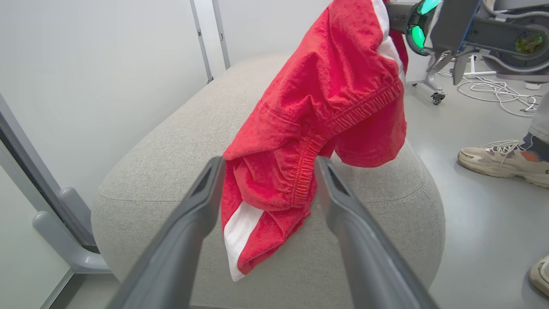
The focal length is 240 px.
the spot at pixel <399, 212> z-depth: 28.3 centimeters
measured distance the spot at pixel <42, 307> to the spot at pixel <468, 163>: 125.9 centimeters
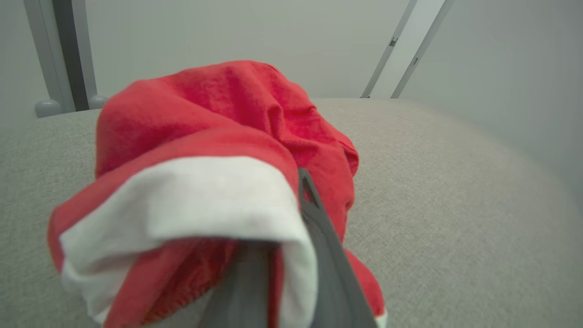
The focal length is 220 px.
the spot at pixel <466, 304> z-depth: 14.7 centimeters
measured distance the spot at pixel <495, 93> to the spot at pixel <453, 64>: 19.2 centimeters
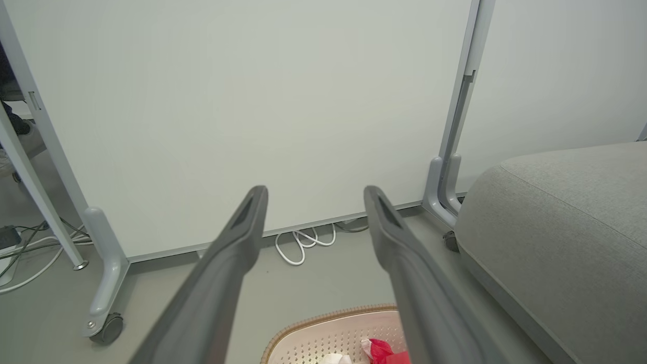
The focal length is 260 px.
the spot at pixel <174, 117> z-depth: 55.1 centimeters
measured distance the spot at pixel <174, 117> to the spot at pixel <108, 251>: 39.1 centimeters
